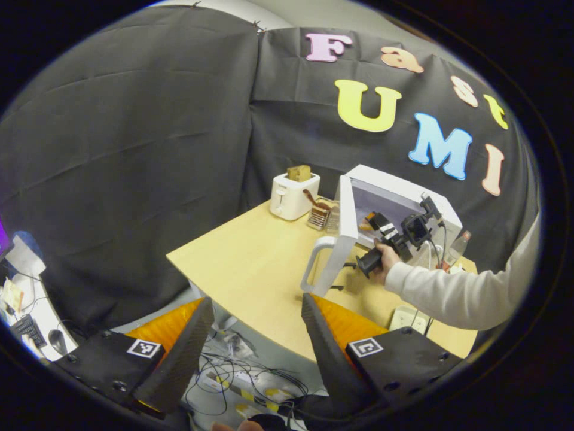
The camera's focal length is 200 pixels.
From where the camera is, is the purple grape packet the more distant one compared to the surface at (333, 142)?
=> I can't spot any purple grape packet.
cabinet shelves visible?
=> Nope
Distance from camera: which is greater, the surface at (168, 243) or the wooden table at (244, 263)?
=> The surface at (168, 243)
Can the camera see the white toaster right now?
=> Yep
